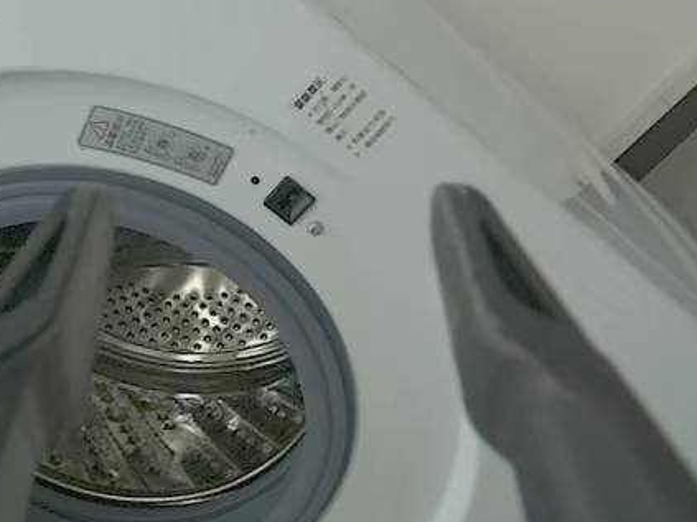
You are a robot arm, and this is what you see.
<question>What's the depth of the surface at 252,180 in this frame?</question>
<answer>452 mm</answer>
<question>What's the camera's distance to the surface at 366,511?</question>
<answer>575 mm</answer>
<question>Work out how far the surface at 15,37 is from the surface at 366,511.</question>
<answer>381 mm</answer>
<question>Give the range difference of the surface at 537,162 relative to the surface at 412,153.</question>
<answer>71 mm</answer>
<question>How far from the surface at 628,127 is the surface at 412,153?</question>
<answer>701 mm</answer>
<question>Is it the surface at 628,127 or the surface at 15,37 that's farther from the camera?</question>
<answer>the surface at 628,127</answer>
